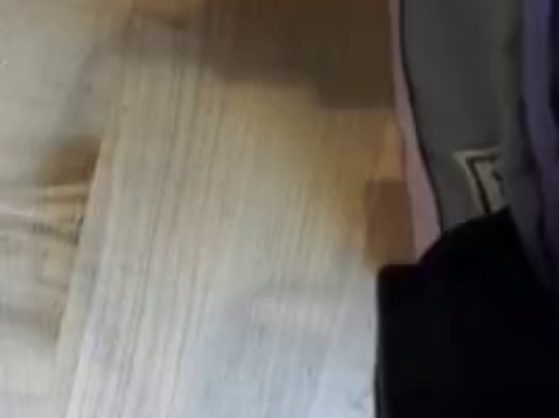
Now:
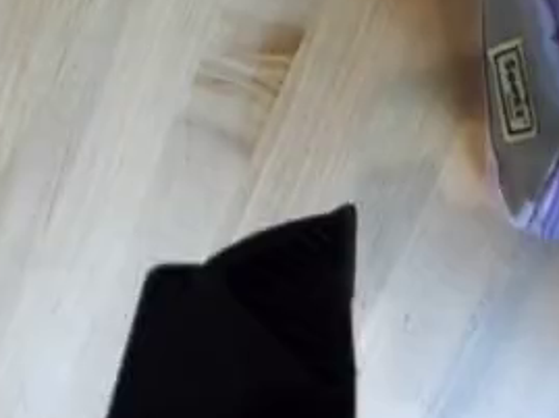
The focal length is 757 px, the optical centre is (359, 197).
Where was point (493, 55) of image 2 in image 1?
moved
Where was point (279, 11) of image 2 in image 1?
[53, 120]
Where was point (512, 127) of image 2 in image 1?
moved
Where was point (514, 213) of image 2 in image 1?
moved
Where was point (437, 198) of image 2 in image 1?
[342, 342]
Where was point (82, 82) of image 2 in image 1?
out of view
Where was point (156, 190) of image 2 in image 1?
out of view
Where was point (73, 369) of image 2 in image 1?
out of view
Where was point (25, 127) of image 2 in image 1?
out of view
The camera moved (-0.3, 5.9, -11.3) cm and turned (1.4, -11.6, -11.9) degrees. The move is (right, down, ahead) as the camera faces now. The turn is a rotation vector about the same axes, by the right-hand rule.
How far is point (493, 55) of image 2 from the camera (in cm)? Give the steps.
Same point in image 1: it moved, so can't triangulate
Estimated depth: about 32.4 cm
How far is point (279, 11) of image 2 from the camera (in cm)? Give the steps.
Same point in image 1: (53, 120)
Lens distortion: small
With the camera's turn undone = (53, 120) rotated by (-1.4, 11.6, 11.9) degrees = (238, 100)
Disparity in y = 100 - 11 = 89 px
Pixels from centre = 100 - 197 = -97 px
Depth = (focal length * move down - pixels from centre * move ahead) / disparity = (757 * 5.9 - (-97) * (-11.3)) / 89 = (4466.3 - 1096.1) / 89 = 3370.2 / 89 = 37.9 cm
